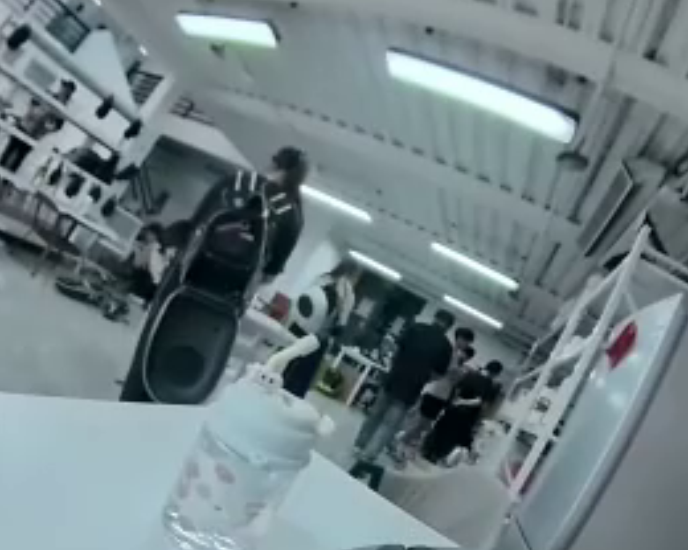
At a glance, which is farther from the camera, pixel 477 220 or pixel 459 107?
pixel 477 220

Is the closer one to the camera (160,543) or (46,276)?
(160,543)

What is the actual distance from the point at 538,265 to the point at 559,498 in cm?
356.9

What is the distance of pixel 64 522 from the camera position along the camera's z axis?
0.774ft

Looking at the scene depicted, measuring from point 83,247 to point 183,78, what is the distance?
2.347 metres

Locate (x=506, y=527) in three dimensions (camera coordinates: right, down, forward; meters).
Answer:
(0.586, 0.919, 1.197)

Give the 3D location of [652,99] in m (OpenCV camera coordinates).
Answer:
(1.502, -0.962, 1.646)

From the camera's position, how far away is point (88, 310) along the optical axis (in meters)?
3.327

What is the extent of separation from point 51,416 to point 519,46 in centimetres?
244.3

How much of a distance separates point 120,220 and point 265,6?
281.1 cm

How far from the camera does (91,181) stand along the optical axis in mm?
4132

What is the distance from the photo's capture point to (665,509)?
2.419 ft

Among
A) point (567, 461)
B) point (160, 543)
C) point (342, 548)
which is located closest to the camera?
point (160, 543)

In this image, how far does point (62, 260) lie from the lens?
4.010m

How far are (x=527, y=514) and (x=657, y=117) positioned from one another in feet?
7.641

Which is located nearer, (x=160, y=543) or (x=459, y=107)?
(x=160, y=543)

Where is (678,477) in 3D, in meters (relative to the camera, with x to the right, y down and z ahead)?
(0.890, 0.514, 0.755)

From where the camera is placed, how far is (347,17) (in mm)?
2831

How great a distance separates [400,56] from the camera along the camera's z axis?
7.805ft

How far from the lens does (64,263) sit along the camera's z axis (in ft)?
13.340

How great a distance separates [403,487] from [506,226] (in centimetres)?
363.5

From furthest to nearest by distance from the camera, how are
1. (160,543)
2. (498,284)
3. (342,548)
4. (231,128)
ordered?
(231,128) > (498,284) > (342,548) > (160,543)

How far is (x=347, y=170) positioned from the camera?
512.7 centimetres
